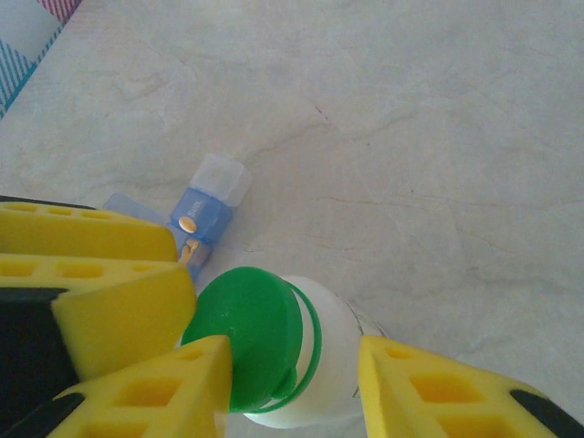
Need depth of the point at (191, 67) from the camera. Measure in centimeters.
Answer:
It's about 36.0 centimeters away.
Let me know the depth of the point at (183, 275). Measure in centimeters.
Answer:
The depth is 9.7 centimeters.
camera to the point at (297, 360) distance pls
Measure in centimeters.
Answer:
It's about 9.2 centimeters away.
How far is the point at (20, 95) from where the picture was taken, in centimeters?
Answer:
Depth: 52.8 centimeters.
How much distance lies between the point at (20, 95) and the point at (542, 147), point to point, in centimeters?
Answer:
Looks like 64.9 centimeters.
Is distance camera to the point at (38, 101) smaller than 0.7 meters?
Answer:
yes
